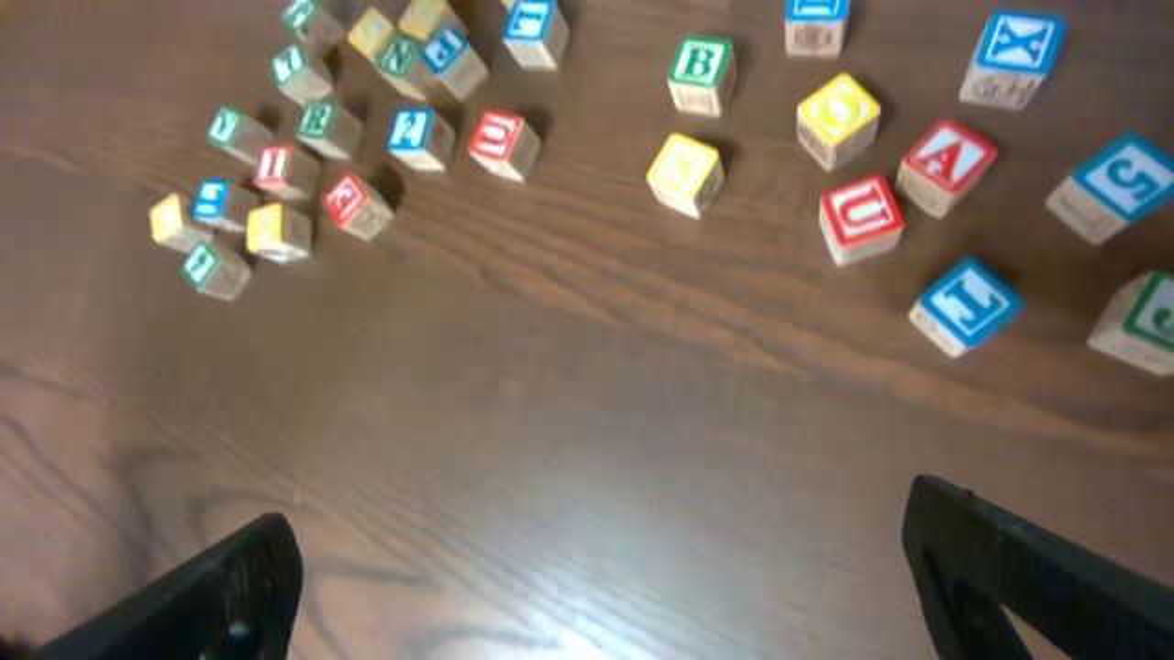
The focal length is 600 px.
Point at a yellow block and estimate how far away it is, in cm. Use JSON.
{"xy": [837, 109], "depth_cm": 29.9}
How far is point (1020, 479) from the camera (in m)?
0.267
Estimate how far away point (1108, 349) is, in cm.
26.2
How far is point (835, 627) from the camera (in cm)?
27.9
